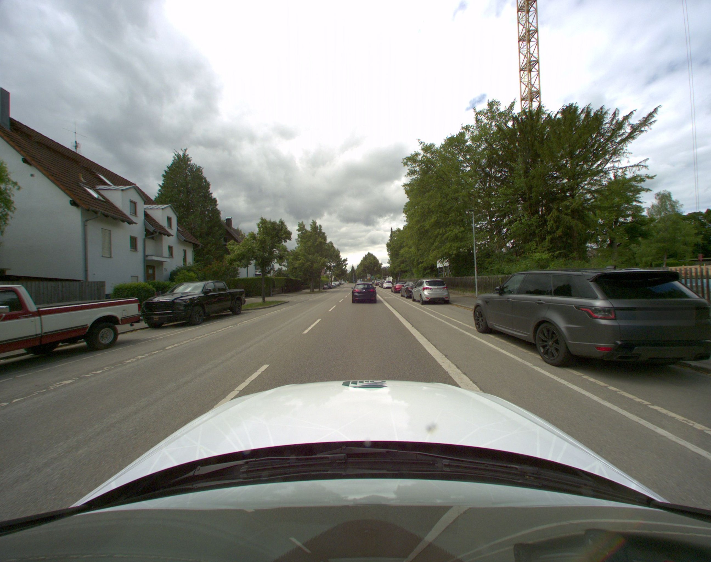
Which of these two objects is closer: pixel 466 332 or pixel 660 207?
pixel 466 332

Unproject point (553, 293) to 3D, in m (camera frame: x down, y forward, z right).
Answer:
(0.26, 4.87, 3.54)

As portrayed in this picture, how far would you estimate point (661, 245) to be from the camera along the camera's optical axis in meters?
57.2

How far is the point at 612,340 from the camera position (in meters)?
3.90

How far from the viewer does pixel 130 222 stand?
16768 mm

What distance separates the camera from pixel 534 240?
1605 cm

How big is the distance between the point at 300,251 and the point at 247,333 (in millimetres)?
33110

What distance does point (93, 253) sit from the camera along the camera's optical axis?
14951mm

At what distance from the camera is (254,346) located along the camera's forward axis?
21.7ft

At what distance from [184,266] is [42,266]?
1088cm

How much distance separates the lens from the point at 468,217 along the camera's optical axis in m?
22.7

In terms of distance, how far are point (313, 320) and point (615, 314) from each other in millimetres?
8907

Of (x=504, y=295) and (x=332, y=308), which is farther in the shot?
(x=332, y=308)

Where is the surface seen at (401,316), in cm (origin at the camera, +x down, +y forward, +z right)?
(154, 1122, 173)

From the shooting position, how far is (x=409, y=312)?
494 inches

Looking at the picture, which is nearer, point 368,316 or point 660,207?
point 368,316

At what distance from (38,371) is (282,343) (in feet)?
15.8

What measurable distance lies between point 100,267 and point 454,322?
19.4 meters

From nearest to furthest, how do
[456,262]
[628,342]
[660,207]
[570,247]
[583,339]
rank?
[628,342]
[583,339]
[570,247]
[456,262]
[660,207]

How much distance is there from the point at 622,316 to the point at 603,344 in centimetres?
46

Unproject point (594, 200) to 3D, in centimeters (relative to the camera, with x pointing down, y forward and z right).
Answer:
(-437, 1498, 1317)

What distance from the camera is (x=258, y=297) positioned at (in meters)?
29.6

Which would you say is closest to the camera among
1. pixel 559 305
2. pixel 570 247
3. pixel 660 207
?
pixel 559 305
